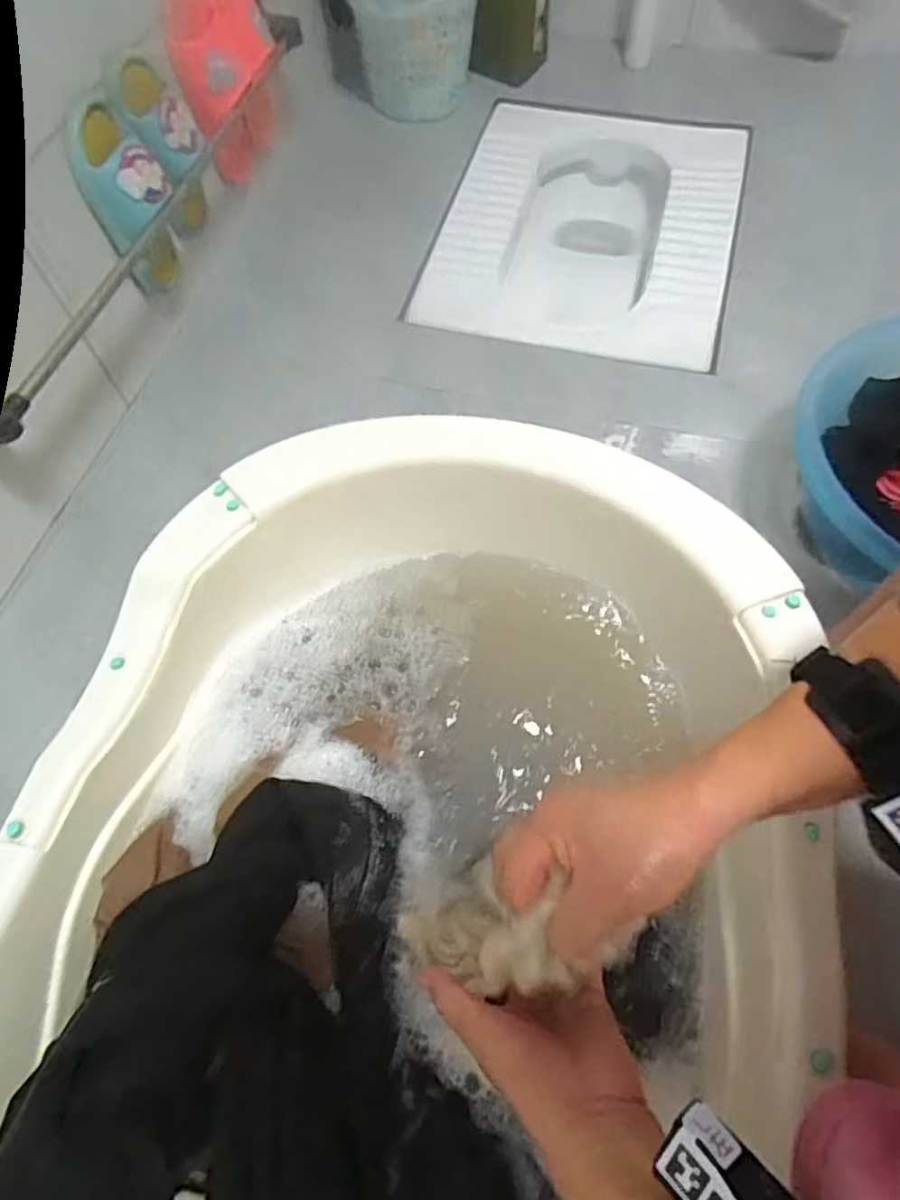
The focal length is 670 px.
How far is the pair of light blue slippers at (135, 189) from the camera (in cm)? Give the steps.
Endpoints: (75, 108), (177, 279)
Actual size: about 23.5 cm
Size in the image = sqrt((177 - 75)^2 + (279 - 108)^2) = 199 px
Distance from the camera = focal length * actual size / size in the image = 670 * 23.5 / 199 = 79.1 cm
